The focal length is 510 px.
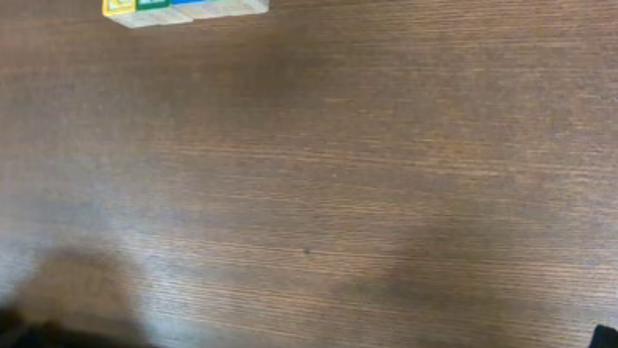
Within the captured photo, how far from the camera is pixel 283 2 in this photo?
1.148ft

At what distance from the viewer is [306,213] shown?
338 mm

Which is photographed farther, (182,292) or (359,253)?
(182,292)

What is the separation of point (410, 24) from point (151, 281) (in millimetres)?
258

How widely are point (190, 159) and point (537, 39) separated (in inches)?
9.47

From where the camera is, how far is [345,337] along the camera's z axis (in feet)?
1.064

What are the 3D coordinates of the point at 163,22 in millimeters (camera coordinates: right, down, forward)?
(-110, -115, 381)

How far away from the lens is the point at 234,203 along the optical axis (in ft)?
1.169

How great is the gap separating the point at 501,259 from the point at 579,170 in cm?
6.6

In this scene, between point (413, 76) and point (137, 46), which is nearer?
point (413, 76)

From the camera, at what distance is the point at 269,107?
350 mm

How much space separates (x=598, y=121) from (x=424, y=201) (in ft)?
0.343

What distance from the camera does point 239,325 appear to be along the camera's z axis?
351mm

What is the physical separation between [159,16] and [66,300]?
236 millimetres

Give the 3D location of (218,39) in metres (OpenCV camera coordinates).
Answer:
(-0.065, -0.097, 0.367)

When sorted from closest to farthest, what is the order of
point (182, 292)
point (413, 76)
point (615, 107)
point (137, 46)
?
point (615, 107)
point (413, 76)
point (182, 292)
point (137, 46)

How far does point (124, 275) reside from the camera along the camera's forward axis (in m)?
0.387

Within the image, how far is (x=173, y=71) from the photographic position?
14.93 inches

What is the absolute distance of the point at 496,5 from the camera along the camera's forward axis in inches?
11.94

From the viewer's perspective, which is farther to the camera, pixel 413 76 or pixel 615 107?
pixel 413 76

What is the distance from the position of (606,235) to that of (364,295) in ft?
0.460

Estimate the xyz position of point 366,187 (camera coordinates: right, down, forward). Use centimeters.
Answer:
(3.6, 0.8, 32.4)

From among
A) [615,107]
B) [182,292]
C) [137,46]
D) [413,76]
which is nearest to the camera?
[615,107]
